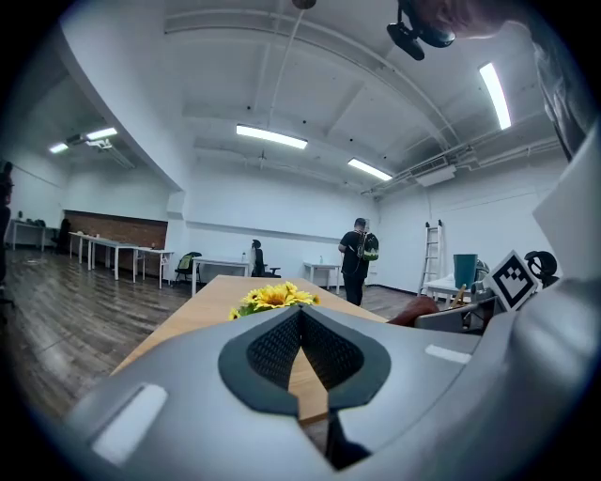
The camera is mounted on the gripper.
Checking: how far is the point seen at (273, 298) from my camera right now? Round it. roughly 0.3 m
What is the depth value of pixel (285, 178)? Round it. roughly 3.6 m
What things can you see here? Yellow flowers, tables, a ladder, chairs, a person, ceiling lights, a black-and-white marker
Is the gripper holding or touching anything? Nothing can be seen held between the gripper's dark jaws.
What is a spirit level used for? It is used to check whether a surface is perfectly horizontal or vertical.
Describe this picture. A wide fisheye view past a gripper shows yellow flowers by a wooden table in a large white room, with a person in dark clothes standing further back.
